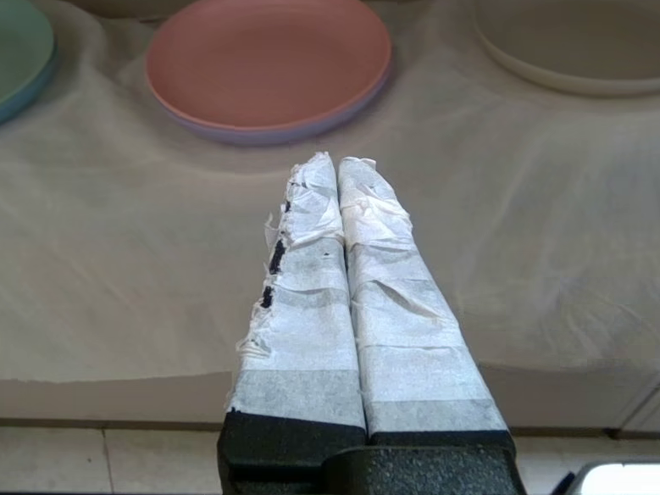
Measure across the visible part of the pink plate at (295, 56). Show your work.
Real span: about 19.3 cm
Edge pixels: (146, 65), (390, 51)
Span in the image = sqrt((390 - 146)^2 + (65 - 51)^2) = 244 px
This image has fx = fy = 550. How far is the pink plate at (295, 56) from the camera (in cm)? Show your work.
Distance = focal length * real span / span in the image = 550 * 19.3 / 244 = 43.5 cm
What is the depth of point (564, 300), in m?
0.435
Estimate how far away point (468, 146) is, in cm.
39.7
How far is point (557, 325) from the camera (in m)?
0.449
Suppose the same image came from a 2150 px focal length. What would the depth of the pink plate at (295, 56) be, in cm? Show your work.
Distance = focal length * real span / span in the image = 2150 * 19.3 / 244 = 170.1 cm
